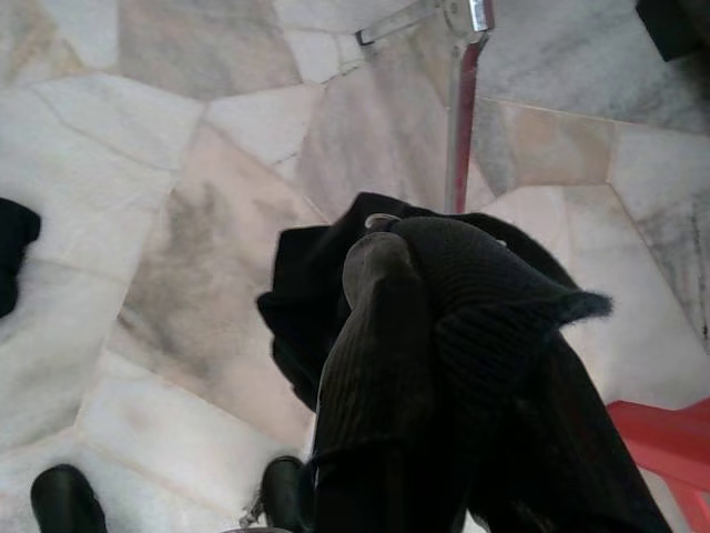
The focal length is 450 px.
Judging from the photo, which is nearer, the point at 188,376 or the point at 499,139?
the point at 188,376

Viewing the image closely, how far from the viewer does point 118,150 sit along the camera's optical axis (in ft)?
2.31

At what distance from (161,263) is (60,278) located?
0.477ft

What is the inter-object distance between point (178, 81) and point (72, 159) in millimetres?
205

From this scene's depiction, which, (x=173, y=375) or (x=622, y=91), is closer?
(x=173, y=375)

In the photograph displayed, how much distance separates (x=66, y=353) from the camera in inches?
25.12

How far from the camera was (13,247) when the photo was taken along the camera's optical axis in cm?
64.3

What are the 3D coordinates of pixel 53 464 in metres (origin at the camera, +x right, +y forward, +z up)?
(-0.412, 0.608, -0.277)

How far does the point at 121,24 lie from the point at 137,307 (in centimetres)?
47.5

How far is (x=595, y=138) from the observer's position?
79.4 cm

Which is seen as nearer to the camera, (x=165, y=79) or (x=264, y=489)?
(x=264, y=489)

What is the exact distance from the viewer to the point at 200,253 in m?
0.68

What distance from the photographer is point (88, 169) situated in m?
0.69

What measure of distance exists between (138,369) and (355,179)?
1.412 ft

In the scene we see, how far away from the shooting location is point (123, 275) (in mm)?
667

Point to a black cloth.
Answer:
[334,301]

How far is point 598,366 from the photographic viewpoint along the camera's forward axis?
712 millimetres

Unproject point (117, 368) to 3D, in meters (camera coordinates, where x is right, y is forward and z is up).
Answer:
(-0.343, 0.640, -0.153)
